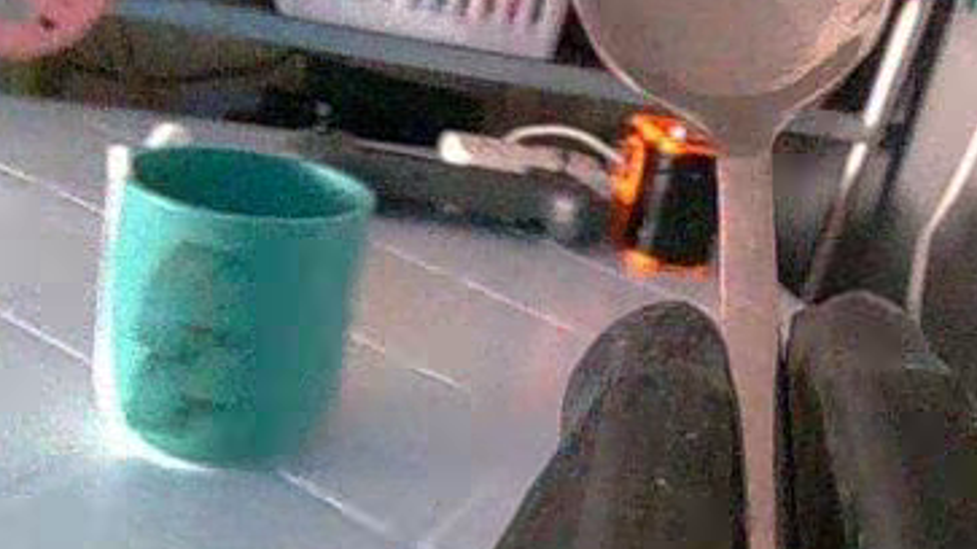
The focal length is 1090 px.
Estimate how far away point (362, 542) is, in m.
0.345
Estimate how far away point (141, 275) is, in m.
0.327
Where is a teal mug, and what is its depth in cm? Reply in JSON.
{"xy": [232, 248], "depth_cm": 31.9}
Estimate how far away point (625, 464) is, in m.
0.069
